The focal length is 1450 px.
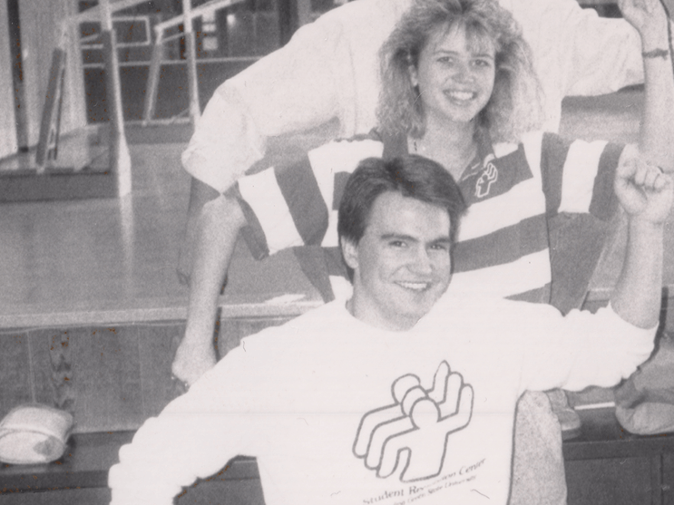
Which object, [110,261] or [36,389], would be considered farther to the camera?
[110,261]

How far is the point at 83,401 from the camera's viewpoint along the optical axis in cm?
351

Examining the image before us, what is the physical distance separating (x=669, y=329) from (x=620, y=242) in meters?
4.39

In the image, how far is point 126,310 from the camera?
3.49 m

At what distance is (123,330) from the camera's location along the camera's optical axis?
11.5 feet

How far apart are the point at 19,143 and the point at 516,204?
55.3 feet

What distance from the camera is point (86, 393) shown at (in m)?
3.51

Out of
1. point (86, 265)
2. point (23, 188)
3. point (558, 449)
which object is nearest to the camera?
point (558, 449)

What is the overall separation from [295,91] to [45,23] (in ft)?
57.6

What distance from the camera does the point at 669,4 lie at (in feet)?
9.55

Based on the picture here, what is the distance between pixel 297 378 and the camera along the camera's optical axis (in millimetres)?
2187

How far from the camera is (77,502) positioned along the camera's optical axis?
3.15m

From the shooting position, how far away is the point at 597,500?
313 centimetres

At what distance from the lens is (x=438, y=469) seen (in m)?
2.10

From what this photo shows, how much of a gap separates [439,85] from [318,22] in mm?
759

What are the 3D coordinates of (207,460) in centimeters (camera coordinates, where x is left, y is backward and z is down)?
(19, -215, 30)

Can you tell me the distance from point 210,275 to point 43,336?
89cm

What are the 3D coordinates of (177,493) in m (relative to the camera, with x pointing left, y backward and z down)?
(0.23, -2.16, 0.35)

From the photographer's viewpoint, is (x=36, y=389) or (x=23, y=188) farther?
(x=23, y=188)

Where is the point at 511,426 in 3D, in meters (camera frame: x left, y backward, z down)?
(-0.26, -2.19, 0.26)

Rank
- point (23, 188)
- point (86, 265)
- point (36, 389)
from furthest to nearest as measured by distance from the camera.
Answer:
point (23, 188), point (86, 265), point (36, 389)

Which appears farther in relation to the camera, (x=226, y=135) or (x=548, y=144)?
(x=226, y=135)

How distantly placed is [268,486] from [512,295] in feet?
1.84
